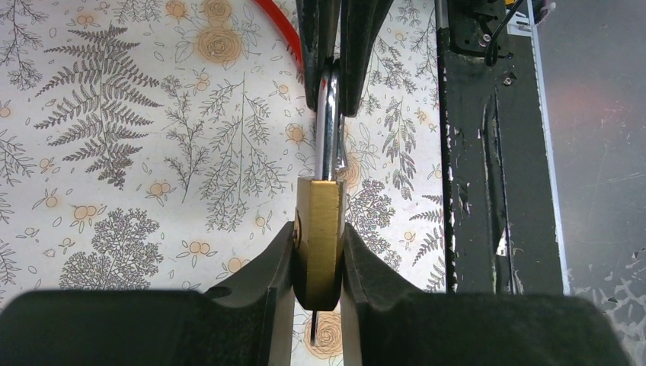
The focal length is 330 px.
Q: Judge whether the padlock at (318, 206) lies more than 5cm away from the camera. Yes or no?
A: yes
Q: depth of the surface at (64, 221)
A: 26.3cm
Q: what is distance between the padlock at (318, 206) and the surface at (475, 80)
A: 34.2cm
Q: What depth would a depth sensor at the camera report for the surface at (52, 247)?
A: 25.8cm
